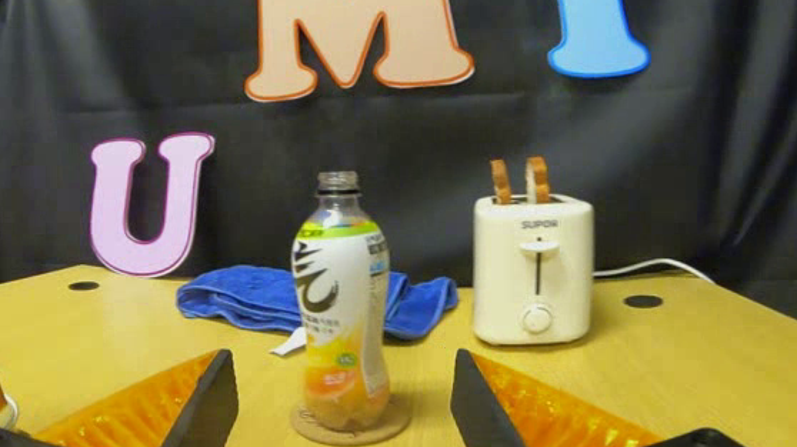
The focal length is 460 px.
As a diptych made by cutting this image in two, which panel shows the part of the blue towel at pixel x=243, y=294, left or right?
=> Left.
The blue towel at pixel x=243, y=294 would fall on which page of a book spread, right or left, if the image is printed as-is?
=> Left.
